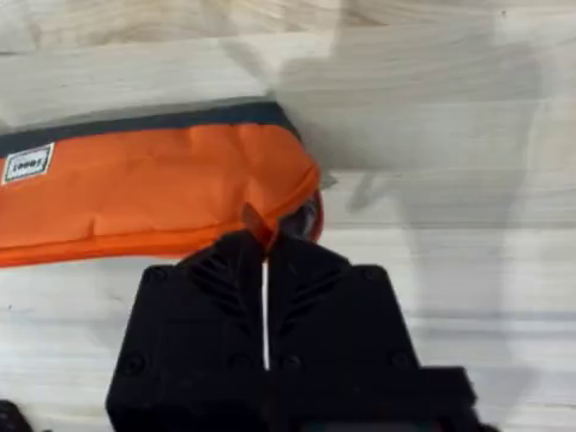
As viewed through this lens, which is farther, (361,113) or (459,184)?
(459,184)

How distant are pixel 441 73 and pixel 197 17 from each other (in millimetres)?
141

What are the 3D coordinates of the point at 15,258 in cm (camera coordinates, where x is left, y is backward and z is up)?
(14.5, -22.5, -2.3)

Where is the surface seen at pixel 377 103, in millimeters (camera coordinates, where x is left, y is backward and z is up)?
(-53, -264, 67)

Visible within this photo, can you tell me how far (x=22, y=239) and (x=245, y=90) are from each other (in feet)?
0.496

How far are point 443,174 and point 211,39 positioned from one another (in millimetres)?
166

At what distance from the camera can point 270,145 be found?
23.7 cm

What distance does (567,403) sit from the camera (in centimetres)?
40.6

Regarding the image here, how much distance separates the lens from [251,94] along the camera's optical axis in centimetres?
26.6

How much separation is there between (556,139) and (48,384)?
0.517m

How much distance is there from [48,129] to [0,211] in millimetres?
72

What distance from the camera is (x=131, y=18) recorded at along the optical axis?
24.6 cm

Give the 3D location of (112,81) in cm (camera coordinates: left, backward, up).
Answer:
(11.0, -26.7, 8.5)

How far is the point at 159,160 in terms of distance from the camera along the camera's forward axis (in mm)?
234

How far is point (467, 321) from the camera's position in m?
0.359

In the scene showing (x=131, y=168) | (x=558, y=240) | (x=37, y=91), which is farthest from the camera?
(x=558, y=240)

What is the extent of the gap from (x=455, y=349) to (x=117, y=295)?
0.959ft

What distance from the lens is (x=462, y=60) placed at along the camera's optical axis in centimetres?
24.7

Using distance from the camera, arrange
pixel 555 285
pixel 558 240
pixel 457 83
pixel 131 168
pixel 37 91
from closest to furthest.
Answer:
1. pixel 131 168
2. pixel 457 83
3. pixel 37 91
4. pixel 558 240
5. pixel 555 285

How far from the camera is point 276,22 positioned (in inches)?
9.51

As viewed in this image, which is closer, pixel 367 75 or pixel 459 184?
pixel 367 75

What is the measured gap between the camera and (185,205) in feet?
0.715

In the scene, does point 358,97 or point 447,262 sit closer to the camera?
point 358,97
